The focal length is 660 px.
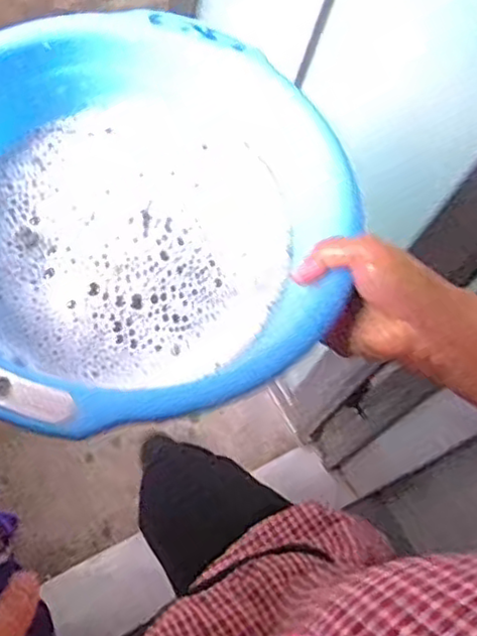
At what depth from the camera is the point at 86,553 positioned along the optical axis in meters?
1.29

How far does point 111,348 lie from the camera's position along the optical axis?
487 millimetres

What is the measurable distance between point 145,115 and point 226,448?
3.426 feet

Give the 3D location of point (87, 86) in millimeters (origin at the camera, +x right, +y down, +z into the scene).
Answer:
(-129, -200, 536)

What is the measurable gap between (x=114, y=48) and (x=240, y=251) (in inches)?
7.84

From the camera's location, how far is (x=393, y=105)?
2.597ft

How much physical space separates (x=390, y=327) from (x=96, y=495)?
39.44 inches

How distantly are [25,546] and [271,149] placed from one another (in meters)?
1.00

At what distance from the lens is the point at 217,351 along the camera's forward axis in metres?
0.49

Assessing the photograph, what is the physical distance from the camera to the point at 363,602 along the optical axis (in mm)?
283

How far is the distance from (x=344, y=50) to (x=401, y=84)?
8.5 cm

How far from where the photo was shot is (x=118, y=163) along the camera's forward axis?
21.02 inches

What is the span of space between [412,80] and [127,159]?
382 mm

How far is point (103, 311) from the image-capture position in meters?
0.49

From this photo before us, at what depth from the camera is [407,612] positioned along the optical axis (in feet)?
0.88

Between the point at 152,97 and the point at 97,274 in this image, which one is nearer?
the point at 97,274

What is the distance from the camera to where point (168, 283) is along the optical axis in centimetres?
50.9

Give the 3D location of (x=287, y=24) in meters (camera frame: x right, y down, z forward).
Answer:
(0.070, -0.420, 0.919)

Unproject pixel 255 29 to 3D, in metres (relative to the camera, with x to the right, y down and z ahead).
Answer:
(0.026, -0.436, 0.963)
